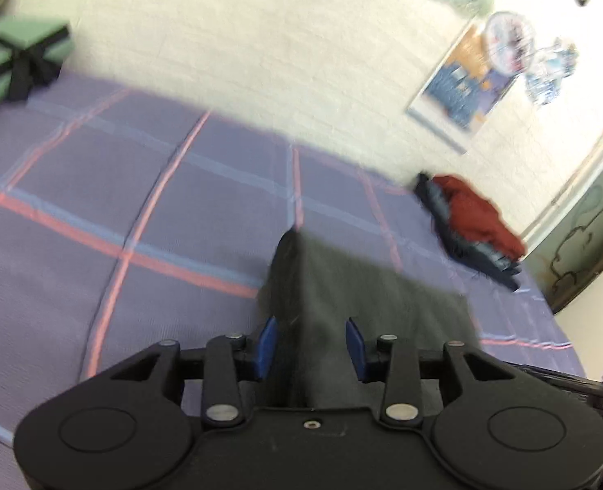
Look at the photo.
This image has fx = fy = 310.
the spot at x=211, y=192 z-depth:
0.313 meters
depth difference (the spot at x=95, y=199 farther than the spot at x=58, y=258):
0.054 meters
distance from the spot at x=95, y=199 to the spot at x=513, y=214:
1.048 meters
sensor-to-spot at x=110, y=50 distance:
0.400 meters
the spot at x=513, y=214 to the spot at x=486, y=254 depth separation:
0.243 meters
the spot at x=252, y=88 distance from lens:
0.511 meters
